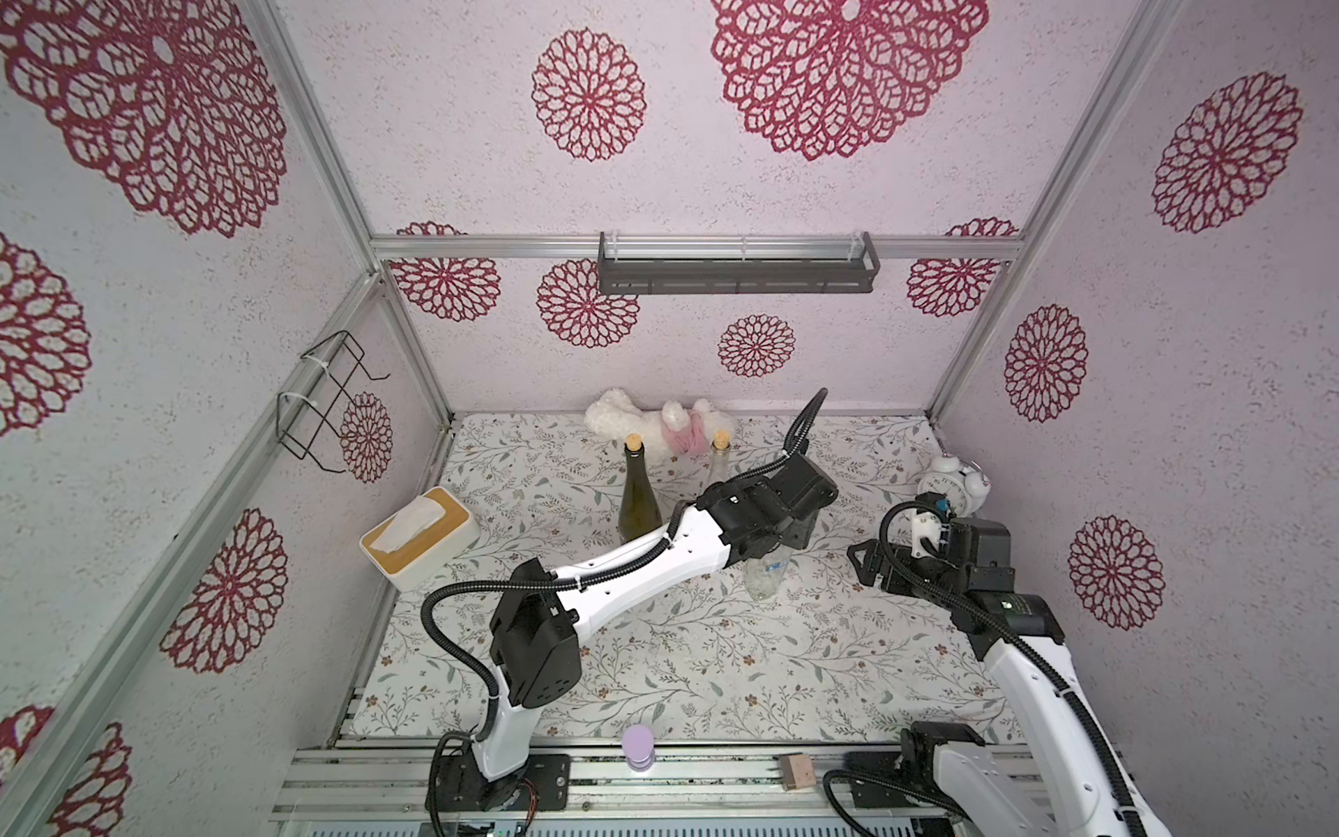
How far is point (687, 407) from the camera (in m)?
1.15
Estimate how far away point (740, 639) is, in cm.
89.8
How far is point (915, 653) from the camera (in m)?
0.88
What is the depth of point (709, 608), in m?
0.93
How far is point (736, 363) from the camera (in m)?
1.19
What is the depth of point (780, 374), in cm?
120.9
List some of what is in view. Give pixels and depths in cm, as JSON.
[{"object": "white plush toy pink scarf", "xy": [676, 430], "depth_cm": 105.5}, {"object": "dark green wine bottle", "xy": [637, 502], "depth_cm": 81.9}]
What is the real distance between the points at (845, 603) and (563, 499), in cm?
58.8
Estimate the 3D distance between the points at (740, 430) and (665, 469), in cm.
20.8
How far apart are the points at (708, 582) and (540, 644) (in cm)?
54.6
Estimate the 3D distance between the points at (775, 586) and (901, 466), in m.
0.43
